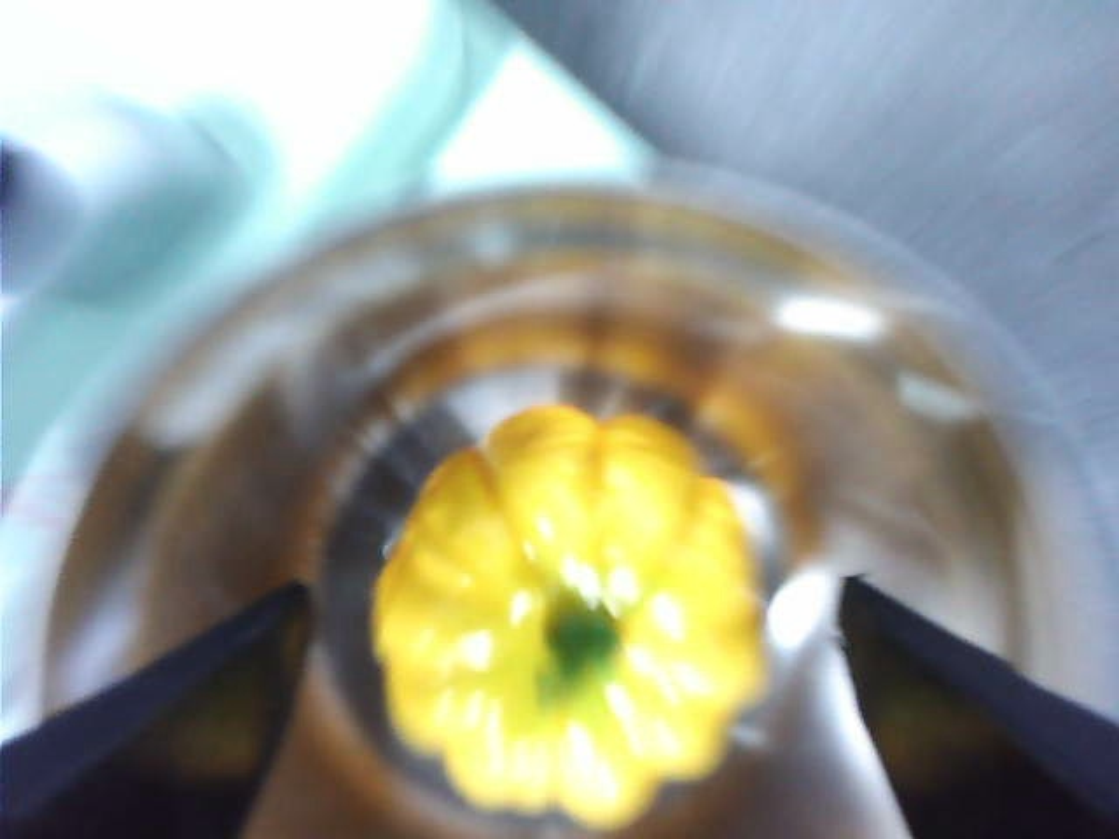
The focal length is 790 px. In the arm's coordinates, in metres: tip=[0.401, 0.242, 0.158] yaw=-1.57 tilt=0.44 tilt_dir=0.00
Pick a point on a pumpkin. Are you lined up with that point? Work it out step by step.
Pumpkin: at (574, 673)
Spot straight below the gripper: (578, 592)
Gap right in the image: about 0.000 m
Gap up in the image: about -0.015 m
Image right, in the arm's axes = (cos(yaw), sin(yaw)) = (cos(-1.57), sin(-1.57)) = (0.001, -1.000)
Image up, in the arm's axes = (-sin(yaw), cos(yaw)) = (1.000, 0.001)
Move = gap right * image right + gap up * image up = 0.000 * (0.001, -1.000) + (-0.015) * (1.000, 0.001) = (-0.015, 0.000) m
New position = tip + move = (0.401, 0.242) + (-0.015, 0.000) = (0.386, 0.242) m
Distance to move = sqrt((-0.015)^2 + 0.000^2) = 0.015 m
Lined up (within 0.02 m)? 0.015 < 0.02, so yes
